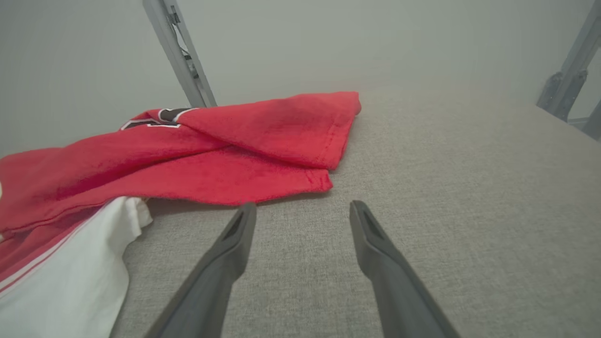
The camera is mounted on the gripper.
**Order the surface at x=289, y=103 and the surface at x=488, y=37 by distance to the camera: which is closest?**
surface at x=289, y=103

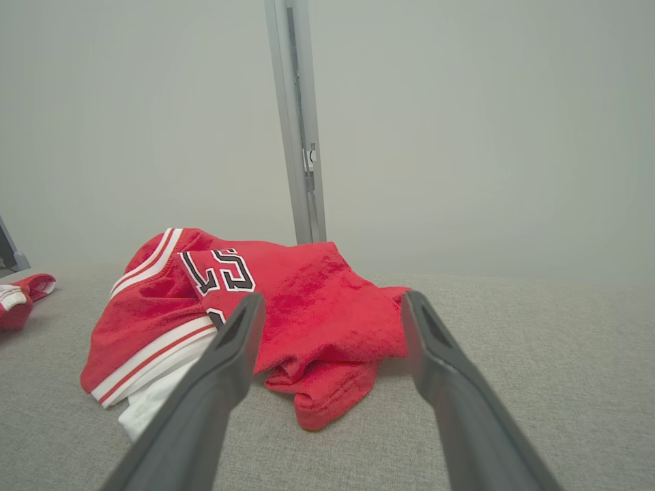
**Order the surface at x=78, y=101 and the surface at x=316, y=322 by distance to the camera: which is closest?**
surface at x=316, y=322

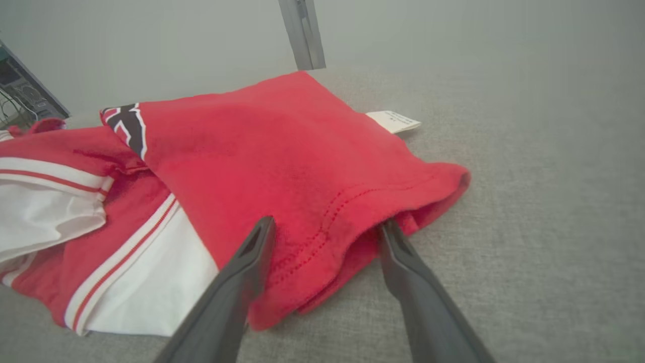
**Order the surface at x=290, y=321 and the surface at x=186, y=183 by distance to the camera: which is closest?**
surface at x=290, y=321

